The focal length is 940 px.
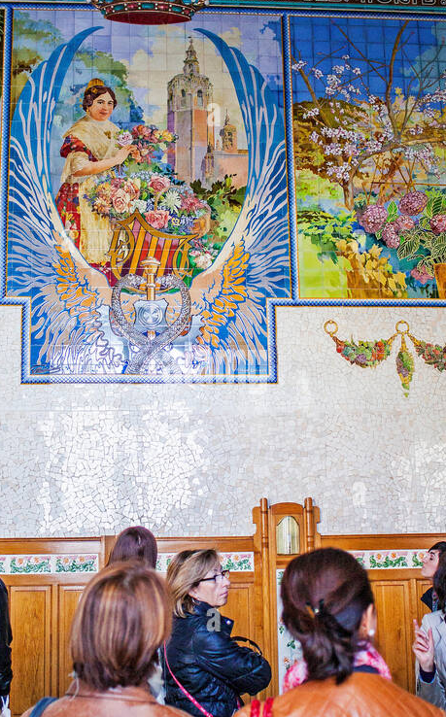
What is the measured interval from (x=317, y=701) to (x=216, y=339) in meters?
5.53

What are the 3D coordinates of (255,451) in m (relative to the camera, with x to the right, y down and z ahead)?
(0.25, 0.72, 7.26)

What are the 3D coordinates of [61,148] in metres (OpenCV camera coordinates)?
(-1.29, -1.67, 7.64)

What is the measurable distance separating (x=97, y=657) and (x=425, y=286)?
5947 mm

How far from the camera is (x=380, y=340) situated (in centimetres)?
753

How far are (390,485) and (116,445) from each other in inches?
84.2

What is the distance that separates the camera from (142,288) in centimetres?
745

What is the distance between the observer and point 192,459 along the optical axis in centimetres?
720

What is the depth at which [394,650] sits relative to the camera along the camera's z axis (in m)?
6.94

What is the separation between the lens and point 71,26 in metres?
7.84

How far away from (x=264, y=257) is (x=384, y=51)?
210 cm

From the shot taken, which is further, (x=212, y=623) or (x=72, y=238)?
(x=72, y=238)

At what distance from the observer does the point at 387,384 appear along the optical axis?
24.5 ft

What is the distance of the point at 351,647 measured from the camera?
200 centimetres

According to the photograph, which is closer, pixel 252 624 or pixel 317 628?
pixel 317 628

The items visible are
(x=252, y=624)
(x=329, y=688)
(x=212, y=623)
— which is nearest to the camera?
(x=329, y=688)

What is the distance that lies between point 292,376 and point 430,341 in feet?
3.77

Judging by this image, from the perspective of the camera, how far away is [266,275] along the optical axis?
7563 millimetres

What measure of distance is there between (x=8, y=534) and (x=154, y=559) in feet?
9.85

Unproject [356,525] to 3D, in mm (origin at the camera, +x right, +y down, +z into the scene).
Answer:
(1022, 1281, 7184)

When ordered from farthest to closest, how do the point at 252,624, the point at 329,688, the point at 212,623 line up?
the point at 252,624, the point at 212,623, the point at 329,688

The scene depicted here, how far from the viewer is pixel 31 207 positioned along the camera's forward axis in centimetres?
750
